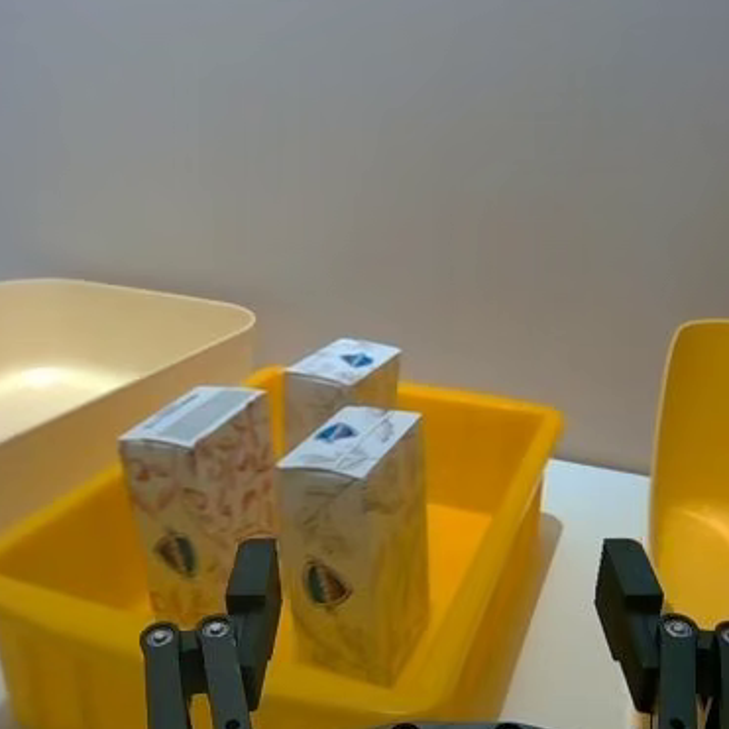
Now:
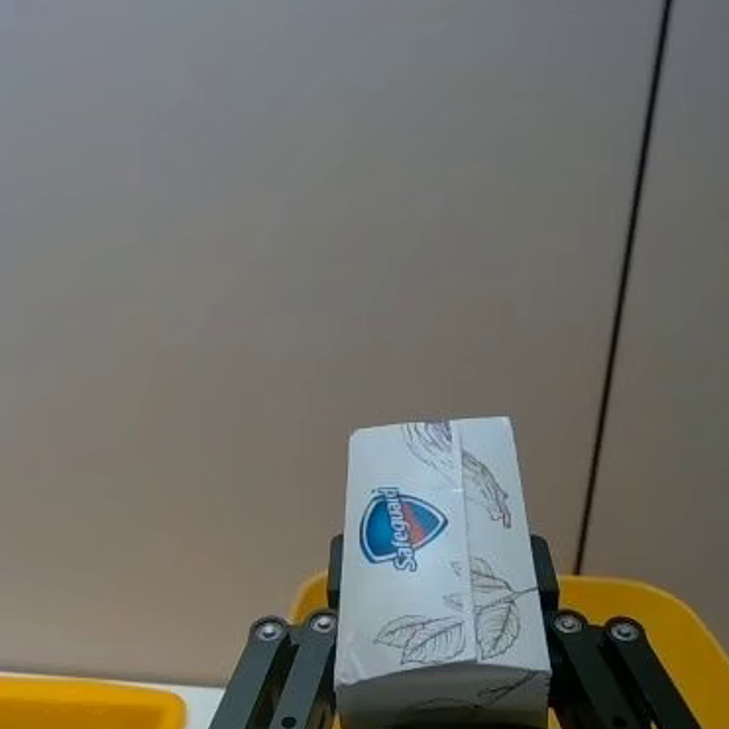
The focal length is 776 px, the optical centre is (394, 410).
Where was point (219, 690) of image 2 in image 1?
[565, 462]
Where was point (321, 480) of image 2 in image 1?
[696, 247]
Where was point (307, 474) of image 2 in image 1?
[683, 241]
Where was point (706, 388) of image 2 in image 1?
out of view
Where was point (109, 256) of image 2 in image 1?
[522, 21]
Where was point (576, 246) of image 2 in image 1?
out of view
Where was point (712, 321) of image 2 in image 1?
out of view
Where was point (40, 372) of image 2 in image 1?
[447, 138]
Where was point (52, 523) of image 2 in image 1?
[438, 285]
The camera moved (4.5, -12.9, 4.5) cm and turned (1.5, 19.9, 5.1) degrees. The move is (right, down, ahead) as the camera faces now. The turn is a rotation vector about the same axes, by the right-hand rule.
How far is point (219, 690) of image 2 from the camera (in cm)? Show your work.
Same point in image 1: (565, 462)
Lens distortion: small
Without the rotation = (565, 462) rotated by (-1.5, -19.9, -5.1) degrees = (297, 478)
Parallax in y = 478 - 690 = -212 px
Pixels from centre = 478 - 410 = 68 px
Depth = (focal length × move down - pixels from centre × move ahead) / parallax = (776 × (-12.9) - 68 × 4.5) / (-212) = (-10010.4 - 306) / (-212) = -10316.4 / (-212) = 48.7 cm
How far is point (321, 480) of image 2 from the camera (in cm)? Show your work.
Same point in image 1: (696, 247)
Lens distortion: small
Without the rotation = (696, 247) rotated by (-1.5, -19.9, -5.1) degrees = (399, 265)
Parallax in y = 265 - 480 = -215 px
Pixels from centre = 265 - 410 = -145 px
Depth = (focal length × move down - pixels from centre × move ahead) / parallax = (776 × (-12.9) - (-145) × 4.5) / (-215) = (-10010.4 - (-652.5)) / (-215) = -9357.9 / (-215) = 43.5 cm
